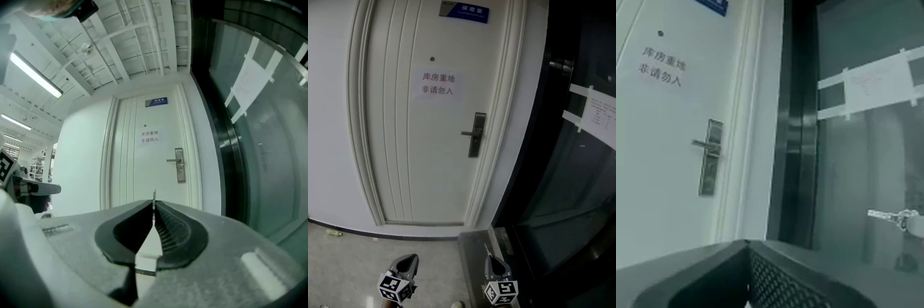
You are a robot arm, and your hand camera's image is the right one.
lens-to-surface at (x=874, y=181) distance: 87.2 cm
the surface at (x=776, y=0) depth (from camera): 129.4 cm
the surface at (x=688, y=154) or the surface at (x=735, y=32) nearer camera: the surface at (x=688, y=154)
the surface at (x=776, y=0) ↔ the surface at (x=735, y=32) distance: 55.5 cm
